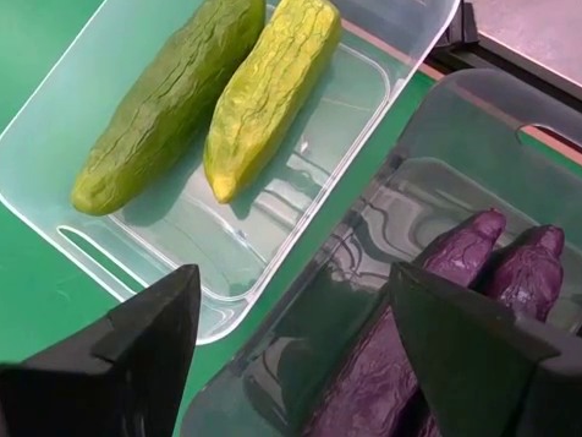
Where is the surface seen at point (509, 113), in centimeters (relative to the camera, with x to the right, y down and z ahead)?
(8.9, -4.3, 17.1)

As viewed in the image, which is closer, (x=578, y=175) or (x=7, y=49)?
(x=578, y=175)

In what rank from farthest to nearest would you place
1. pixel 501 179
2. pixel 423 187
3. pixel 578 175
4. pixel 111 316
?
pixel 423 187 > pixel 501 179 > pixel 578 175 > pixel 111 316

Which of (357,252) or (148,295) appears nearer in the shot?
(148,295)

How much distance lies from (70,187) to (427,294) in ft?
0.67

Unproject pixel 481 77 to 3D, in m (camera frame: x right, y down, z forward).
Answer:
(0.073, -0.054, 0.159)

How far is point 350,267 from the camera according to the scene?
0.765ft

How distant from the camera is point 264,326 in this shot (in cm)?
22.9

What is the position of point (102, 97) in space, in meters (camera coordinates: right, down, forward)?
(-0.103, -0.066, 0.206)

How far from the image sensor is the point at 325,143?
9.72 inches

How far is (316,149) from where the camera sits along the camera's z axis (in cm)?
24.7

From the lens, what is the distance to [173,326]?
0.08 m

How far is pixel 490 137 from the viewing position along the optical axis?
192mm

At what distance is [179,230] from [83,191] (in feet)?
0.20

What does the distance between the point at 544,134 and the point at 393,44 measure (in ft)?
0.36

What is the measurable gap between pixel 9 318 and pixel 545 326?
28.1 centimetres

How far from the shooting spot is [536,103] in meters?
0.16

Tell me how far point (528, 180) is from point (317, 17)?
0.438ft

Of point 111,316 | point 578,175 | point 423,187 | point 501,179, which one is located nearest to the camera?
point 111,316

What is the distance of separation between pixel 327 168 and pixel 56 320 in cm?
19.3

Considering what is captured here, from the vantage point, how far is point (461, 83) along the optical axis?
0.17 meters

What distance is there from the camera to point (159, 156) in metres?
0.21

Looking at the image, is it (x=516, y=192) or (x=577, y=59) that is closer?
(x=516, y=192)
